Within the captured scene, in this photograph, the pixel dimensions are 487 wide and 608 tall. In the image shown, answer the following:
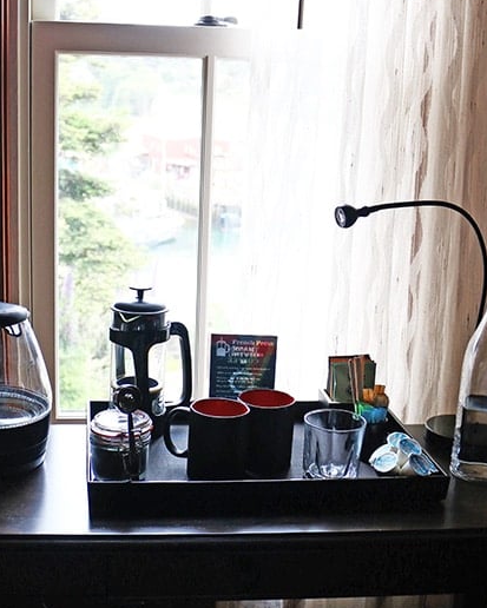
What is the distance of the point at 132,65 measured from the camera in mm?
1765

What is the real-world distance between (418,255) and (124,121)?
602 mm

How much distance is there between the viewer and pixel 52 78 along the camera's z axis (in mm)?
1728

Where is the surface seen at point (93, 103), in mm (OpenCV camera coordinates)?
(-281, -377, 1772)

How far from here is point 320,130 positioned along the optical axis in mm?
1700

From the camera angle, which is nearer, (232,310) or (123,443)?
(123,443)

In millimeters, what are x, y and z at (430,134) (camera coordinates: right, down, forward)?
(327, -295, 1674)

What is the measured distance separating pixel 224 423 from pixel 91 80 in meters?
0.76

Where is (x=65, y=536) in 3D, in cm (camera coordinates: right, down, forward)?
(-23, 31, 123)

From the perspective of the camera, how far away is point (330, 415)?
144cm

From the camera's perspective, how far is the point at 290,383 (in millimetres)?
1756

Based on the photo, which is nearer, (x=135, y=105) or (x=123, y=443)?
(x=123, y=443)

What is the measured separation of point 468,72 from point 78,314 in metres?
0.84

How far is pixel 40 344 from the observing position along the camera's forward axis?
1.81 m

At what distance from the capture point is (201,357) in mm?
1872

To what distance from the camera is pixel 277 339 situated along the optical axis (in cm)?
163

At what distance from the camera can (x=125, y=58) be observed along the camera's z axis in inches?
69.2

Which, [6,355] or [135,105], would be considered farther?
[135,105]

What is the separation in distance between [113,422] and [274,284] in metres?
0.46

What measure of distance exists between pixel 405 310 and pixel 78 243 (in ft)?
2.07

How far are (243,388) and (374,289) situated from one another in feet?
1.05
